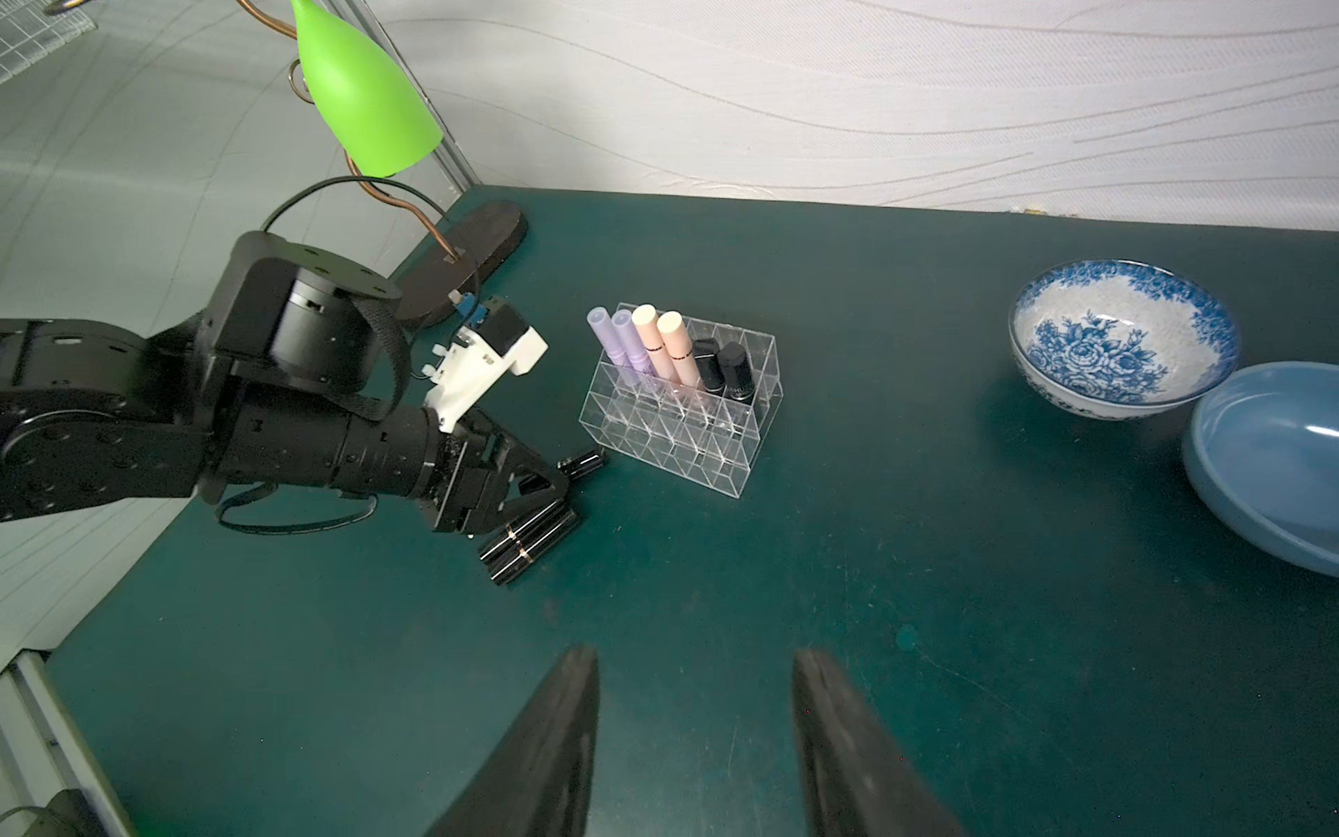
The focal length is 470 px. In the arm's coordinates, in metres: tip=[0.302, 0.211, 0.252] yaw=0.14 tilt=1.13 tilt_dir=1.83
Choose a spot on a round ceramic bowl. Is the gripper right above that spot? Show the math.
Round ceramic bowl: at (1120, 341)
Where the gripper would land: (786, 752)
Offset right in the image ≈ 0.263 m
Offset up in the image ≈ 0.220 m
Image right, in the arm's axes = (cos(yaw), sin(yaw)) = (cos(0.14), sin(0.14)) = (0.990, 0.140)
Image up, in the arm's axes = (-sin(yaw), cos(yaw)) = (-0.140, 0.990)
Move = offset right × image right + offset up × image up = 0.263 × (0.990, 0.140) + 0.220 × (-0.140, 0.990) = (0.230, 0.255) m
Target = tip + move = (0.302, 0.211) + (0.230, 0.255) = (0.532, 0.466) m
Length of the move = √(0.230² + 0.255²) = 0.343 m
Lined up (within 0.02 m)? 0.343 ≥ 0.02, so no
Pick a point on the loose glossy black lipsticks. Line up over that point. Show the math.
Loose glossy black lipsticks: at (528, 540)
Where the gripper would land: (786, 752)
Offset right in the image ≈ -0.189 m
Offset up in the image ≈ 0.133 m
Image right, in the arm's axes = (cos(yaw), sin(yaw)) = (cos(0.14), sin(0.14)) = (0.990, 0.140)
Image up, in the arm's axes = (-sin(yaw), cos(yaw)) = (-0.140, 0.990)
Move = offset right × image right + offset up × image up = -0.189 × (0.990, 0.140) + 0.133 × (-0.140, 0.990) = (-0.206, 0.105) m
Target = tip + move = (0.302, 0.211) + (-0.206, 0.105) = (0.096, 0.316) m
Length of the move = √((-0.206)² + 0.105²) = 0.231 m
Lined up before the move (within 0.02 m)? 0.231 ≥ 0.02, so no
